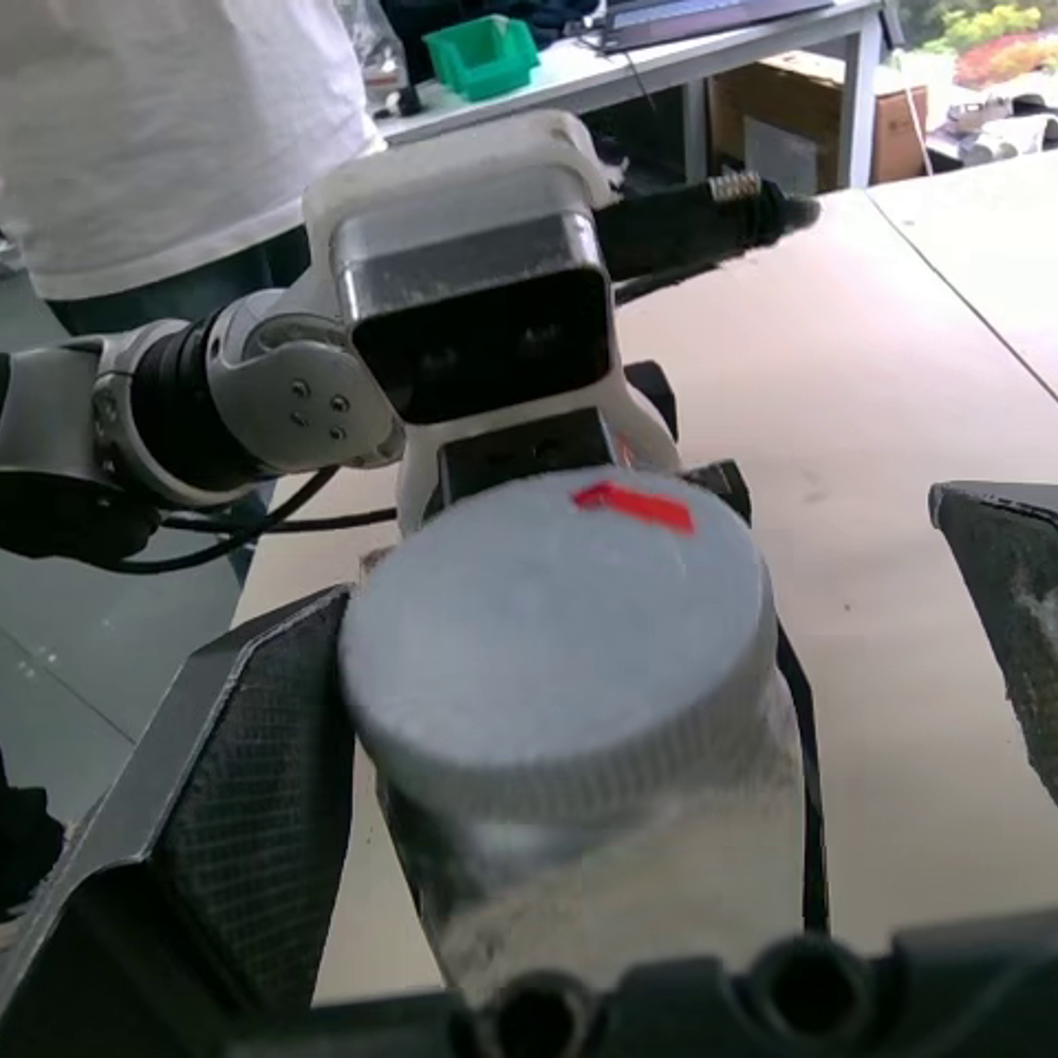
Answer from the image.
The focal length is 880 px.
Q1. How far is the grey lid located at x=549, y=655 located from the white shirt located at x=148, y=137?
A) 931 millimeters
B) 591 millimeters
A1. A)

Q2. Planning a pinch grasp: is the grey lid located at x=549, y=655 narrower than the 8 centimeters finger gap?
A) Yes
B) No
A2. A)

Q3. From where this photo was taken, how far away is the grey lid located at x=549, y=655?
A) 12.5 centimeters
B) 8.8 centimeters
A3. B)

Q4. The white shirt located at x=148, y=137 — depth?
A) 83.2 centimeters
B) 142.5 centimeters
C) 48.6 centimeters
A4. A)

